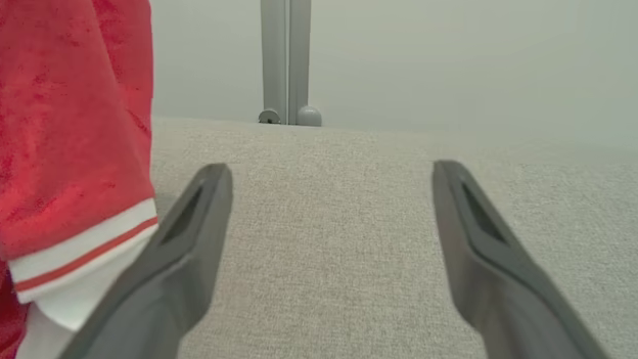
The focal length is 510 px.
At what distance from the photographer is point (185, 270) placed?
0.275 ft

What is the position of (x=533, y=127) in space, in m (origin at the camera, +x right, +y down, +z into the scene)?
(0.337, -0.082, 0.791)

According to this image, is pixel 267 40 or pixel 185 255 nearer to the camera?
pixel 185 255

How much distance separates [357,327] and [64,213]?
157 millimetres

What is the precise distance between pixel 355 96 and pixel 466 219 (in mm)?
725

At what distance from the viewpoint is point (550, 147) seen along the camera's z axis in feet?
1.540

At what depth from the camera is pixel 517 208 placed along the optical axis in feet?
1.218

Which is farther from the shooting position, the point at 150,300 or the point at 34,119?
the point at 34,119

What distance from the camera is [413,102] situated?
793 millimetres

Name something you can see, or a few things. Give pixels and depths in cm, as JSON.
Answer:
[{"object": "garment", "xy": [36, 78], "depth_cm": 16.6}]

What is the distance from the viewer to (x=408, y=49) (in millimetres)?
750

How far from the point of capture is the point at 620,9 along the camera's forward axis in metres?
0.688

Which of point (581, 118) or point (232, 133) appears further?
point (581, 118)

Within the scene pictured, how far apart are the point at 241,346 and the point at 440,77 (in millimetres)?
607

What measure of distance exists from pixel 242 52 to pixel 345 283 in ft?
1.820

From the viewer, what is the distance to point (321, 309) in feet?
0.908

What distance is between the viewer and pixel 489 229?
9.0cm

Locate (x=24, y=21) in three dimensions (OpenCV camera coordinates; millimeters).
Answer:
(-97, -52, 160)
